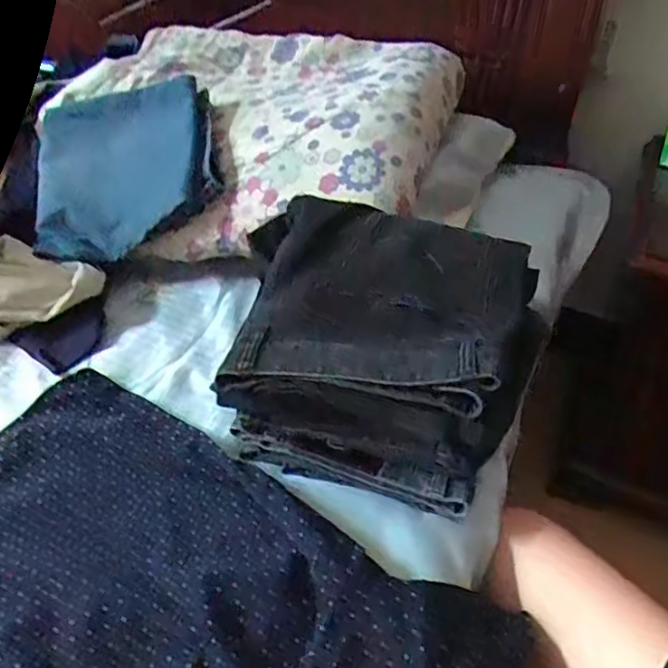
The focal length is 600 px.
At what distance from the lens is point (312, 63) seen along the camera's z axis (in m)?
0.843

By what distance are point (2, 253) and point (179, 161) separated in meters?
0.244

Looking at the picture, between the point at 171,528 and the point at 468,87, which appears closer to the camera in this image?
the point at 171,528

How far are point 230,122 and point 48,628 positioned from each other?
0.584m

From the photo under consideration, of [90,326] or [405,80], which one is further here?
[405,80]

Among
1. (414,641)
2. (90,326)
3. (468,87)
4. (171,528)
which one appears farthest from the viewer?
(468,87)

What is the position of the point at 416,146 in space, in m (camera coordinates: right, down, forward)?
(0.097, -0.219, 0.704)

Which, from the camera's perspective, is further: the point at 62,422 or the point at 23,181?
the point at 23,181

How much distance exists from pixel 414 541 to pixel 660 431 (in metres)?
0.601

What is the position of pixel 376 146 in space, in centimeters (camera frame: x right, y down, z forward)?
(4.9, -21.4, 68.9)

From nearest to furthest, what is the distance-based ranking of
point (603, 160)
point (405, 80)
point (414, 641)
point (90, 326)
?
1. point (414, 641)
2. point (90, 326)
3. point (405, 80)
4. point (603, 160)

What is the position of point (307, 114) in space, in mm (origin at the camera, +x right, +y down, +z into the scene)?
(-32, -266, 732)

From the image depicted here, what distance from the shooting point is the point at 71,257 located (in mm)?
721

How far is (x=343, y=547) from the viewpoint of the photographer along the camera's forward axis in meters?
0.465

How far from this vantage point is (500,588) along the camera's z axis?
545 mm

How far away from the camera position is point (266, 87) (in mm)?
820

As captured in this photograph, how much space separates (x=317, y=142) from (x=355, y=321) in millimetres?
221

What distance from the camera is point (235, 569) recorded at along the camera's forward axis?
464 millimetres

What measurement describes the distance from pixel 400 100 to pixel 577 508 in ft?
2.568

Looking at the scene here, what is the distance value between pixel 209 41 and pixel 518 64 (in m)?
0.456

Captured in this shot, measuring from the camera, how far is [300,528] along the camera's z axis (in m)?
0.471

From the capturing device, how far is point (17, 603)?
444 millimetres

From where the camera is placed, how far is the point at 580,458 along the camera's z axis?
1.000 metres
